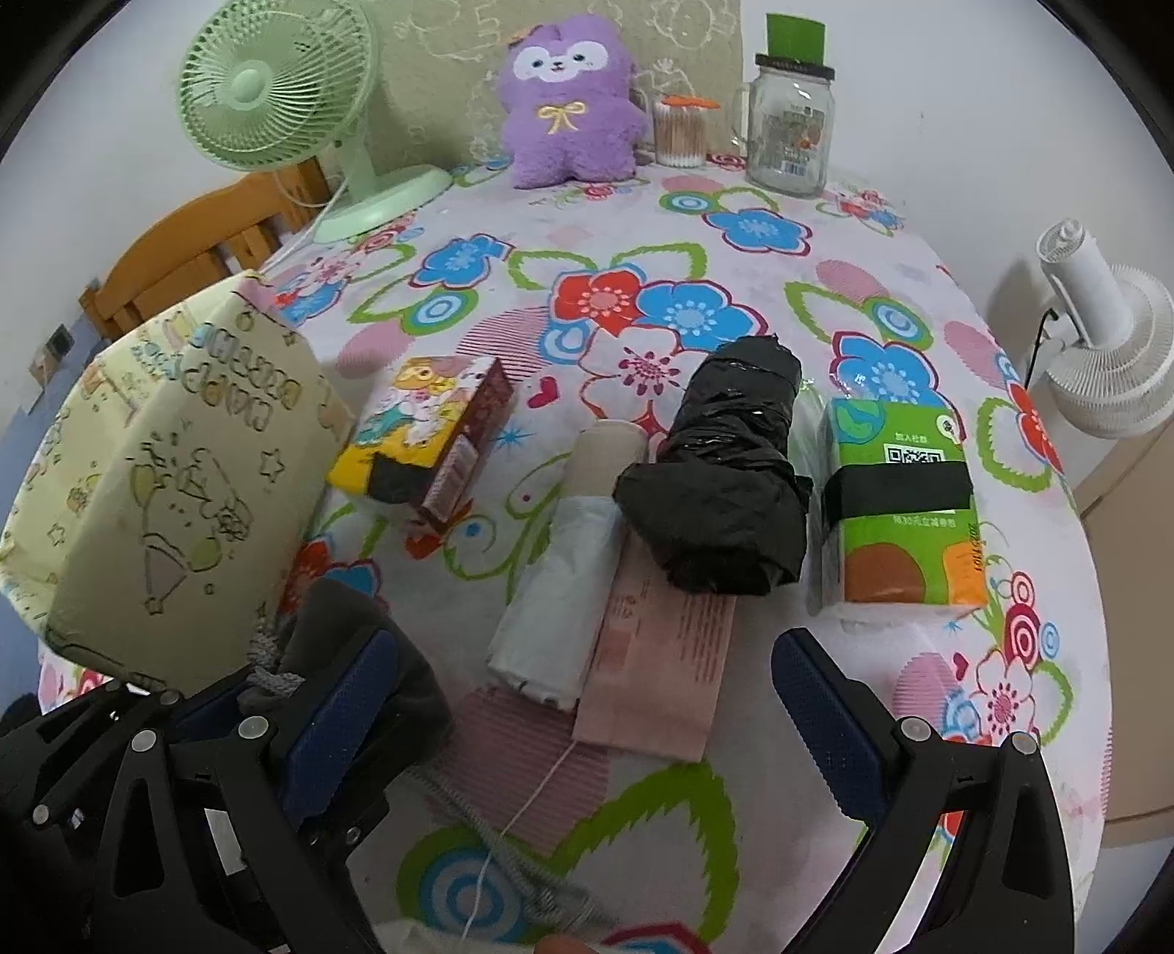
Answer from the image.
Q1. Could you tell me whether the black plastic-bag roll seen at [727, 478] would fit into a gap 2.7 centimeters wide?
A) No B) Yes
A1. A)

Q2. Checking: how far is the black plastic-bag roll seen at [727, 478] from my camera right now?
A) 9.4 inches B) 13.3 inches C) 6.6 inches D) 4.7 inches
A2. D)

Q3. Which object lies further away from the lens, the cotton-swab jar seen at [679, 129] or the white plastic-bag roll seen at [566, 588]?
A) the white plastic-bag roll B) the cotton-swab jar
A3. B)

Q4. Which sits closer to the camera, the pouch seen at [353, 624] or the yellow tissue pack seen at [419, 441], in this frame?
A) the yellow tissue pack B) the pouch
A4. B)

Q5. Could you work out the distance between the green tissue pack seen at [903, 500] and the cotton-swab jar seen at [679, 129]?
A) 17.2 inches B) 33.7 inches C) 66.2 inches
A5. A)

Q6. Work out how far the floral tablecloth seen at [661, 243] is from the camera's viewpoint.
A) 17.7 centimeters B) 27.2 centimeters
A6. B)

